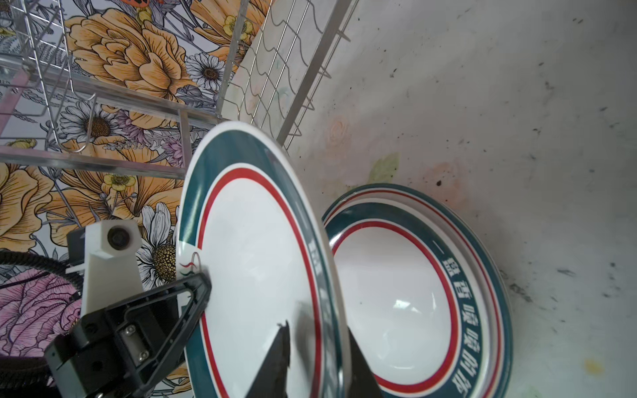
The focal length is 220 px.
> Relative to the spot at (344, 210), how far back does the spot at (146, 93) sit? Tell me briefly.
Approximately 17 inches.
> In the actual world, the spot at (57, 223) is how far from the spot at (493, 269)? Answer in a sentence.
I get 33 inches.
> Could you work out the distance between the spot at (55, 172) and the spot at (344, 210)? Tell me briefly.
Best guess: 29 inches.
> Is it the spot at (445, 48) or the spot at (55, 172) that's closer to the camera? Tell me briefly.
The spot at (445, 48), by the look of it.
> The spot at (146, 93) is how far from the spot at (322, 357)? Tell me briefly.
Around 34 inches, point to point.
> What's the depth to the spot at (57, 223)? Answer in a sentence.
The camera is 21 inches from the spot at (57, 223).
